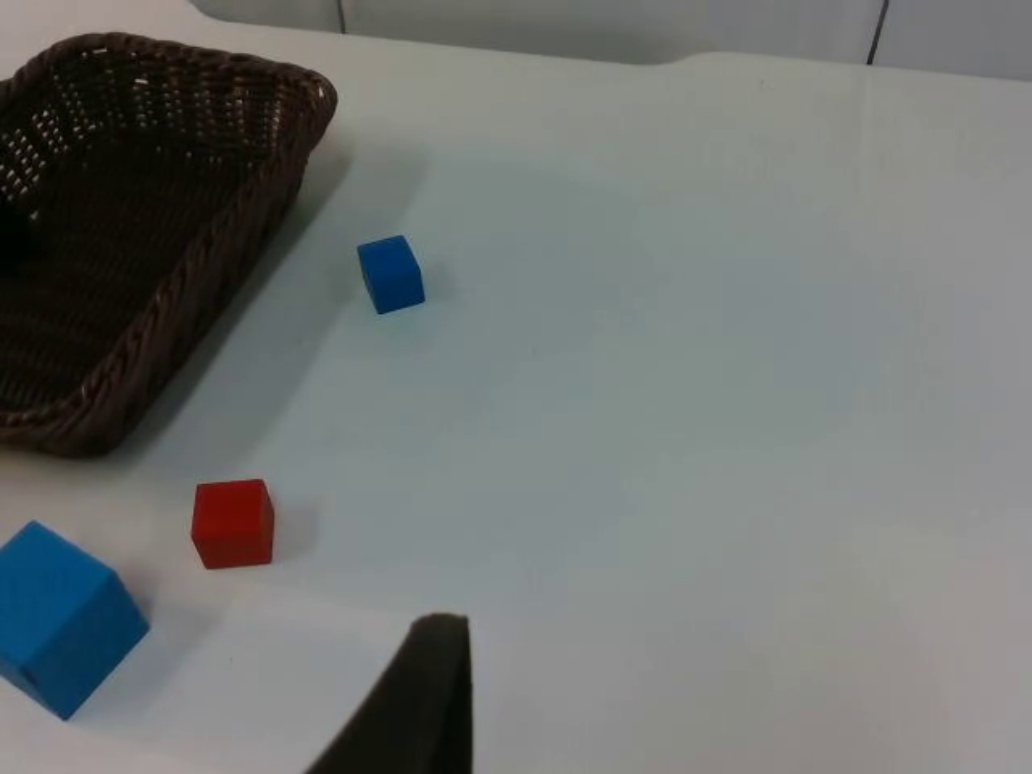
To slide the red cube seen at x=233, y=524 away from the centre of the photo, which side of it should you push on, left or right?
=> right
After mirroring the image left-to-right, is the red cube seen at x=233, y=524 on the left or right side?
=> right
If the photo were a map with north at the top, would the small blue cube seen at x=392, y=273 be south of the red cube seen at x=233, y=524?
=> no
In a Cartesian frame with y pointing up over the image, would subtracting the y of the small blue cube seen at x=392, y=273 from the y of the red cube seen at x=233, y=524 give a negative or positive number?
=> negative
